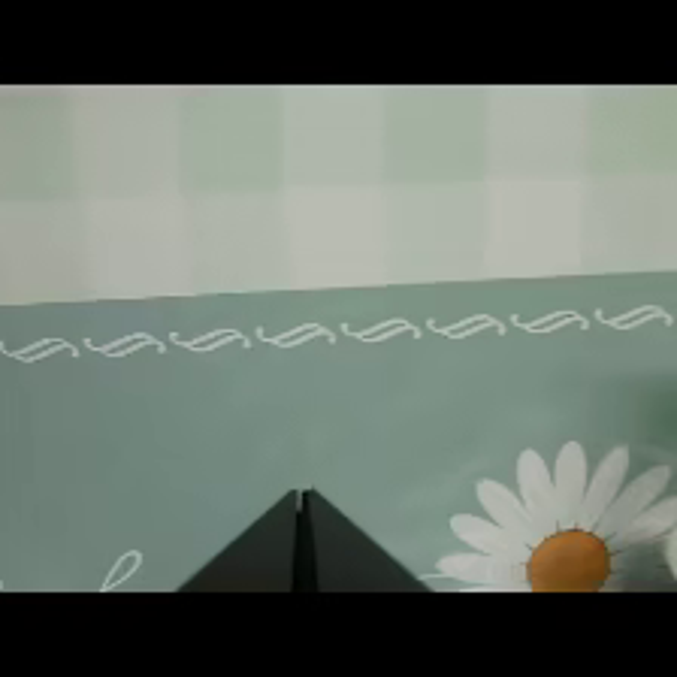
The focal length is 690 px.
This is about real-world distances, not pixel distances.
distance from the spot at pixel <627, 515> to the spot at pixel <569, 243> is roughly thirteen centimetres
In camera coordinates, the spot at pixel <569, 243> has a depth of thirty centimetres.
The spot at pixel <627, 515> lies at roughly thirty-one centimetres from the camera.
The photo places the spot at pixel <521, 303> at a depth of thirty centimetres.
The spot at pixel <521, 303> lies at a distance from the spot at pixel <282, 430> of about twelve centimetres.
